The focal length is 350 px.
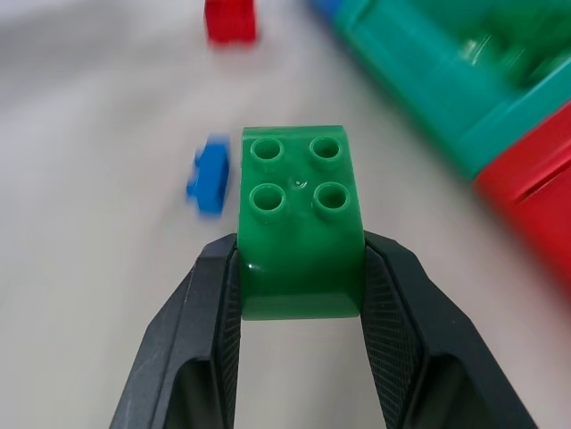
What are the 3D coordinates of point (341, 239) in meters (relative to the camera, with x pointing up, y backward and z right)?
(-0.006, -0.083, 0.014)

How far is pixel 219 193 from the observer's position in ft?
0.529

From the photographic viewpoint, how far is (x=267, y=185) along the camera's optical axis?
8.8 cm

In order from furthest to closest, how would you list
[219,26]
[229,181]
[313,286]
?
[219,26] > [229,181] > [313,286]

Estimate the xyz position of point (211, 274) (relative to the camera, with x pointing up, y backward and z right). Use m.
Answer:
(-0.012, -0.070, -0.014)

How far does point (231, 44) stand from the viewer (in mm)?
245

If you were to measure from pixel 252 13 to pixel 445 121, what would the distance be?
0.501 ft

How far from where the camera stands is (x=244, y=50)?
0.246 metres

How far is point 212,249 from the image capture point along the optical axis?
0.080 m

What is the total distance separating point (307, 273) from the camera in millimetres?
82

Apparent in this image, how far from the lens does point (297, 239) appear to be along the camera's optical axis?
0.083 m

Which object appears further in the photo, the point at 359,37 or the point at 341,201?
the point at 359,37

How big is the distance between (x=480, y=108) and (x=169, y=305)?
13.5 cm

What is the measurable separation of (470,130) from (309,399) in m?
0.117

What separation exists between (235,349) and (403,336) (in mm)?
34

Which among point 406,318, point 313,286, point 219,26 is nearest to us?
point 406,318

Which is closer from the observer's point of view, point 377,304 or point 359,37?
point 377,304

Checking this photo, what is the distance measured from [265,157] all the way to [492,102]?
96 mm

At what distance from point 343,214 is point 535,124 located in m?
0.091

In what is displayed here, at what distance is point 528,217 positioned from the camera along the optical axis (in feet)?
0.404

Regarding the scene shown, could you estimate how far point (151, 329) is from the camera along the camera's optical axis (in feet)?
0.205

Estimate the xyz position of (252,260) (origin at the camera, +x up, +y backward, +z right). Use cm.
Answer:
(-1.1, -8.2, -0.6)

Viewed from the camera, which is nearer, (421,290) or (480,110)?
(421,290)
